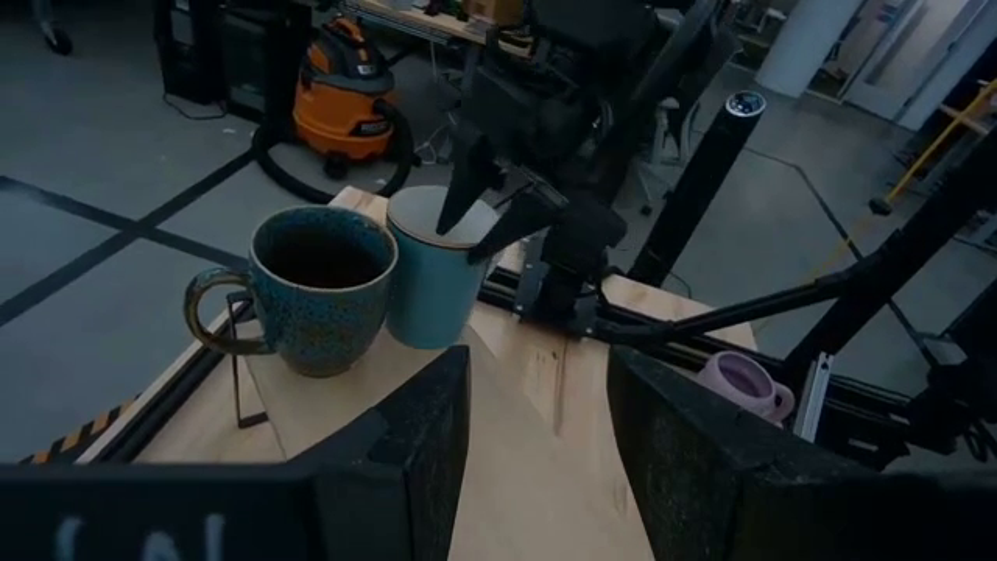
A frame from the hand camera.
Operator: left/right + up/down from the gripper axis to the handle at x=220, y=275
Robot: The sideways and vertical offset from the gripper's axis to the handle at x=220, y=275 is 7.5 in left and 1.9 in down.
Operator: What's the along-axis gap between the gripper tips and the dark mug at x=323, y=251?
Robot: Something like 11.3 in.
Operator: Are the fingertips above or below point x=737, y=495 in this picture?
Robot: In the picture, the fingertips are above point x=737, y=495.
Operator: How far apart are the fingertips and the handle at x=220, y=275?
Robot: The fingertips are 11.2 in from the handle at x=220, y=275.
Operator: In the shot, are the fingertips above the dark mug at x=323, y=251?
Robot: No.
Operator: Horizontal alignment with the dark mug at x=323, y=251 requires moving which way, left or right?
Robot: I'm going with left.
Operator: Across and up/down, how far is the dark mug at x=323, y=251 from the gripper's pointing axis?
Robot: The alignment correction needed for the dark mug at x=323, y=251 in gripper coordinates is 6.0 in left and 2.2 in down.
